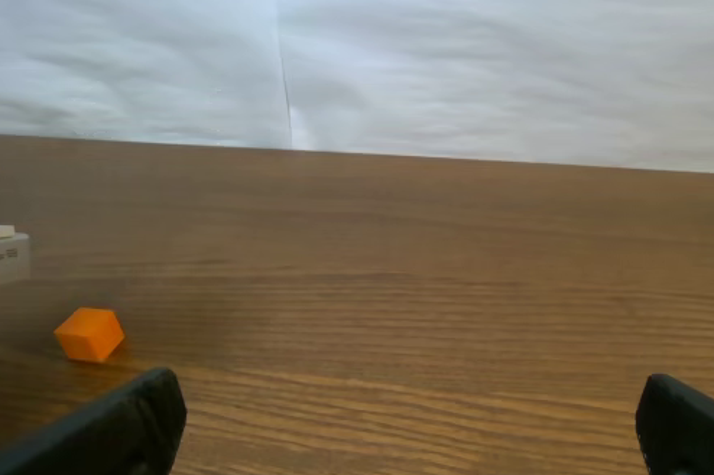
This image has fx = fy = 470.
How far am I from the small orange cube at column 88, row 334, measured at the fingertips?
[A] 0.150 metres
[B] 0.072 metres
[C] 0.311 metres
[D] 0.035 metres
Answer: [C]
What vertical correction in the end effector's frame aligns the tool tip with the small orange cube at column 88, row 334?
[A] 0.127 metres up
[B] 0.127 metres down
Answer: [B]
